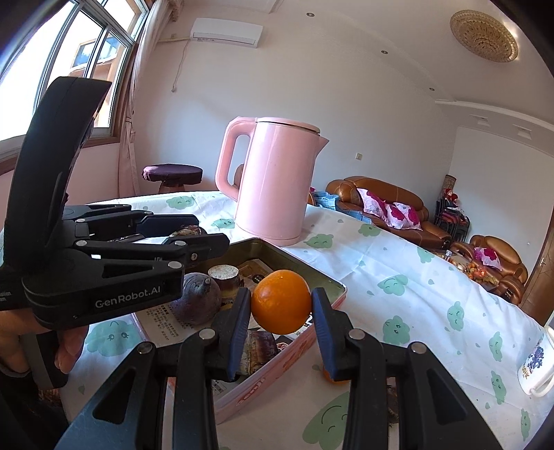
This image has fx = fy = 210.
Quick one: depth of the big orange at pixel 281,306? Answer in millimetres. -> 107
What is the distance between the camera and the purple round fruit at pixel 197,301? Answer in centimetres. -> 17.1
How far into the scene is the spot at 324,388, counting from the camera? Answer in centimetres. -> 15.1
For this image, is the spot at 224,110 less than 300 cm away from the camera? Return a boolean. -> true
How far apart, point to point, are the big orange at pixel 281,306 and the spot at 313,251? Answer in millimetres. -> 295
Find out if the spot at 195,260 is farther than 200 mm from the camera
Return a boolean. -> false
